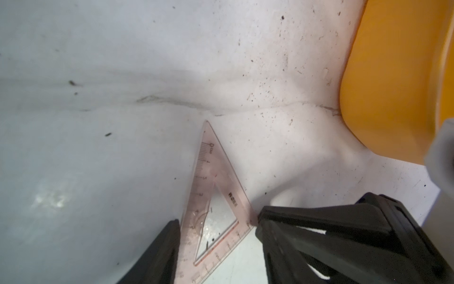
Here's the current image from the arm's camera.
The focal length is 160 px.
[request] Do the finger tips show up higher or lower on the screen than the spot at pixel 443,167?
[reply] The finger tips are lower in the camera image.
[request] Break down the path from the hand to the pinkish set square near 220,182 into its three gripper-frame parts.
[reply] Left 0 inches, up 1 inch, forward 1 inch.
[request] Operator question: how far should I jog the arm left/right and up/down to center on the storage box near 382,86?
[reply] Right 5 inches, up 3 inches.
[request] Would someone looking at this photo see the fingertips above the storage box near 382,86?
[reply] No.
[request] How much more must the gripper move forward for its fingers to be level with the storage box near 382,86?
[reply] 3 inches.
